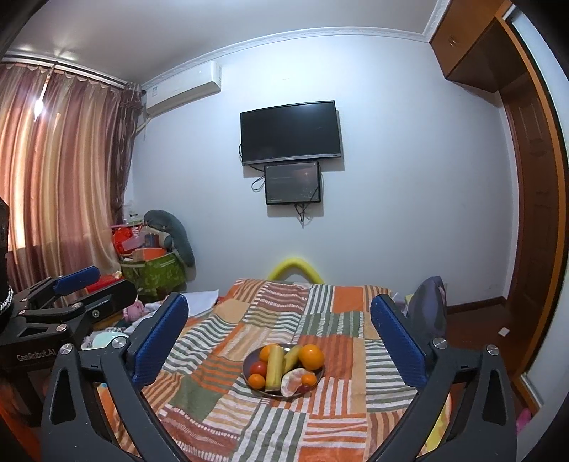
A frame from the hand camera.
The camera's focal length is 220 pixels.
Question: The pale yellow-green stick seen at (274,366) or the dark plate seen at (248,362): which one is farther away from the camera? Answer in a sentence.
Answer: The farther one is the dark plate.

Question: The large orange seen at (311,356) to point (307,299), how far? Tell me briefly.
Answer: approx 0.38 m

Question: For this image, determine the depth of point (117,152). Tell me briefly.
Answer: About 1.62 m.

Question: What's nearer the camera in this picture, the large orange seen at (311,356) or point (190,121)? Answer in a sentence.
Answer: The large orange seen at (311,356) is closest.

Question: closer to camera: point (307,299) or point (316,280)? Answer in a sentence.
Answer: It looks like point (307,299) is nearer.

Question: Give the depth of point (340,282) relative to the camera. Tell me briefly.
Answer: About 1.59 m.

